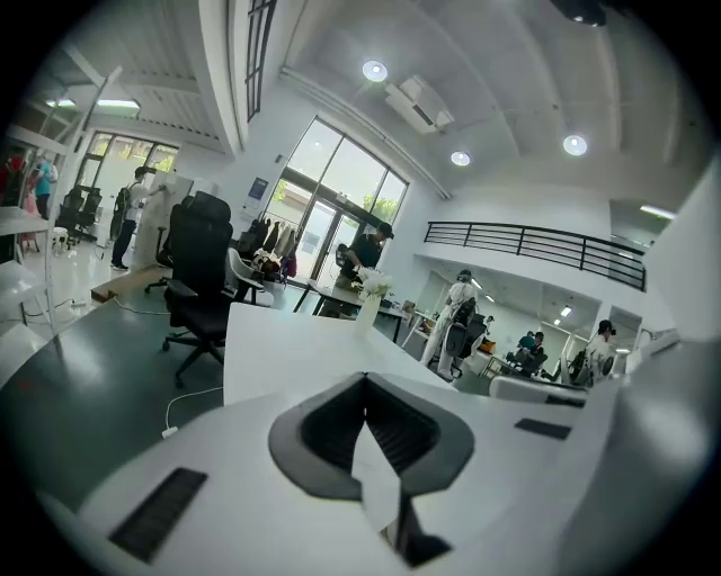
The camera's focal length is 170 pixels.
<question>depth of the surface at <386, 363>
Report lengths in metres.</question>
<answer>0.57</answer>
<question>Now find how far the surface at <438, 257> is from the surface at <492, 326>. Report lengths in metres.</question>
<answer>4.35</answer>
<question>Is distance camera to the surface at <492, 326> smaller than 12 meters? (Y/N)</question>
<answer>Y.</answer>
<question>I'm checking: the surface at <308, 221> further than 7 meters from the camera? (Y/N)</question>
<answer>N.</answer>
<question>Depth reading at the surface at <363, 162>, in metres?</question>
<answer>4.14</answer>
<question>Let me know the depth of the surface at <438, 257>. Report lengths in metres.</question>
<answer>4.78</answer>
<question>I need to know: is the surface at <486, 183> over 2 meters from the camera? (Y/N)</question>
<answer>Y.</answer>
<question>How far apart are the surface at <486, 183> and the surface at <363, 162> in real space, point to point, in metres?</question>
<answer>3.74</answer>
